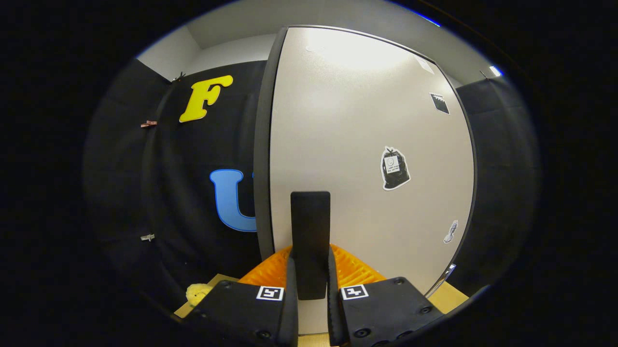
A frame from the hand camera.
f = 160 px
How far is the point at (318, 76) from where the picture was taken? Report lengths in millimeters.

About 148mm.

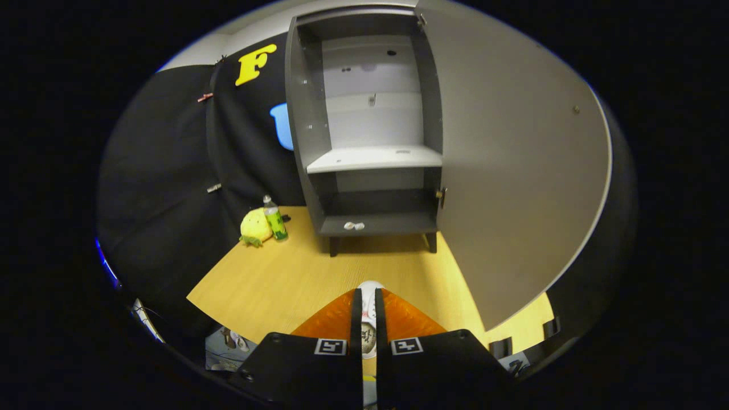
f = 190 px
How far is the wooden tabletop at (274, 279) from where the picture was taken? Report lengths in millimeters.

About 493mm.

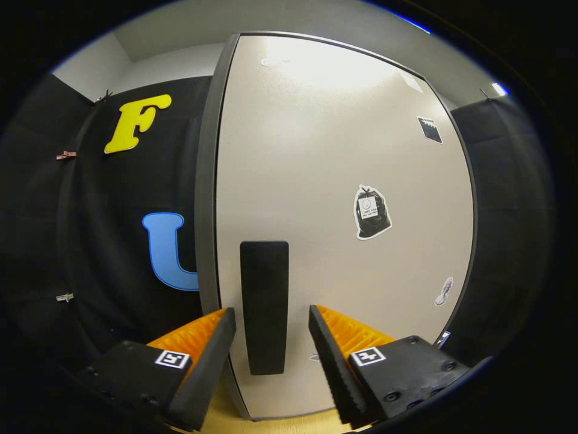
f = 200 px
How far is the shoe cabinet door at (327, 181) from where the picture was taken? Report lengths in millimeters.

About 158mm.

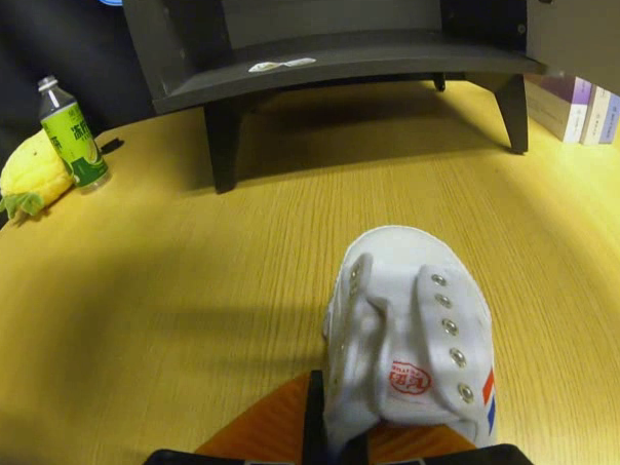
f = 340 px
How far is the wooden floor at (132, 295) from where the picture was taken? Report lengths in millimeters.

About 251mm.

